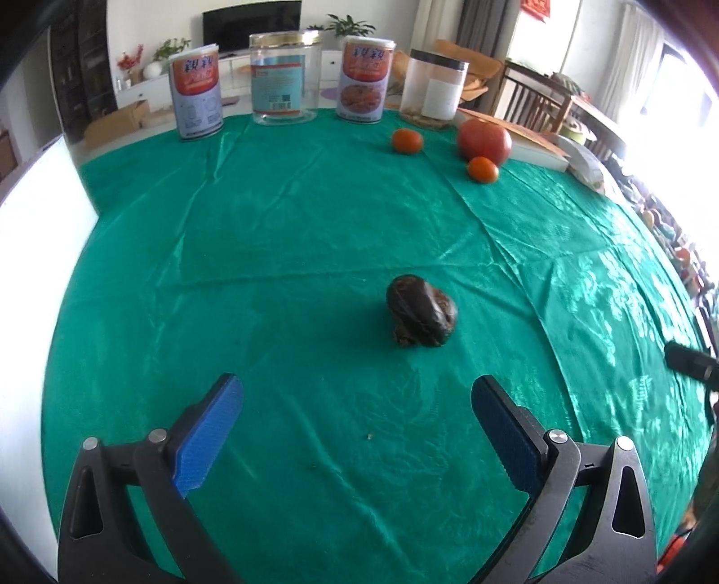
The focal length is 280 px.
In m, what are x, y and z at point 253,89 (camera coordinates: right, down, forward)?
(-0.127, -0.257, 0.252)

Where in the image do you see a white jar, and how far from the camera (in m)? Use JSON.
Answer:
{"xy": [432, 90], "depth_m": 0.285}

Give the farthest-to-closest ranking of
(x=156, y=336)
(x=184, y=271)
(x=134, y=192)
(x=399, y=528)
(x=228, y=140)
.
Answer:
1. (x=228, y=140)
2. (x=134, y=192)
3. (x=184, y=271)
4. (x=156, y=336)
5. (x=399, y=528)

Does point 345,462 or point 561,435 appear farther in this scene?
point 345,462

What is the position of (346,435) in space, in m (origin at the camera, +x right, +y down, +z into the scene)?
(-0.005, 0.062, 0.114)

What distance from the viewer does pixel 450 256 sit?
0.18m

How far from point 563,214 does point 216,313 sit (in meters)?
0.37

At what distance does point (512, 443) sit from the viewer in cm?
7.1

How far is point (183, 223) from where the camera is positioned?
0.577 feet

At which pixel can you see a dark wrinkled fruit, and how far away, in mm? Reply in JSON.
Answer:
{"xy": [421, 311], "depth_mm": 123}

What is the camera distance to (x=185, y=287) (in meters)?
0.15

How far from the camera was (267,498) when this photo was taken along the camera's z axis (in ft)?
0.30

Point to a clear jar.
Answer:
[283,77]

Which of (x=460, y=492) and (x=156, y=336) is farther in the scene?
(x=156, y=336)

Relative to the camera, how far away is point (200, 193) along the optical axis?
19.7 centimetres

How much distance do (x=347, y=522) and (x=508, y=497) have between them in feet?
0.27

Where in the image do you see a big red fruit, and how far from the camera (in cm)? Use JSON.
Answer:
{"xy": [484, 140], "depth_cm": 25.0}

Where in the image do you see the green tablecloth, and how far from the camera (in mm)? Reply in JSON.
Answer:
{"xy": [279, 252], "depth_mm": 169}

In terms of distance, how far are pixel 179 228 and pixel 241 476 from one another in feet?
0.56

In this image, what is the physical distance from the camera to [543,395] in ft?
0.43

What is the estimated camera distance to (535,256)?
201 millimetres

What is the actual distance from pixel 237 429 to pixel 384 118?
0.40 m
